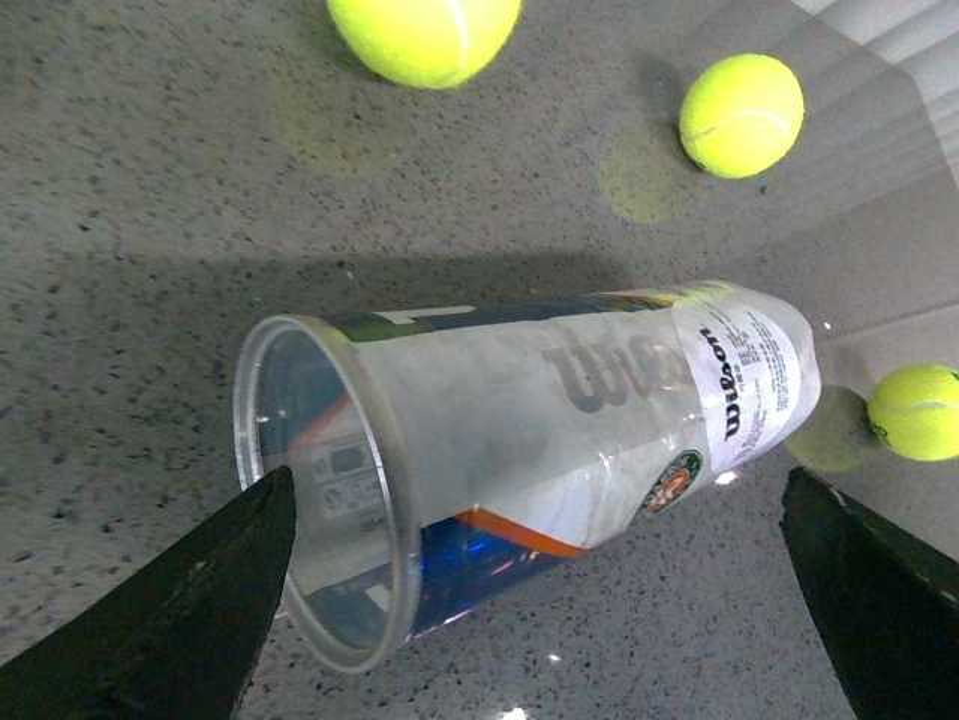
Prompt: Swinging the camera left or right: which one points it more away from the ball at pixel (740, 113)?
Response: left

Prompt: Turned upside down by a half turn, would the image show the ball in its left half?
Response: yes

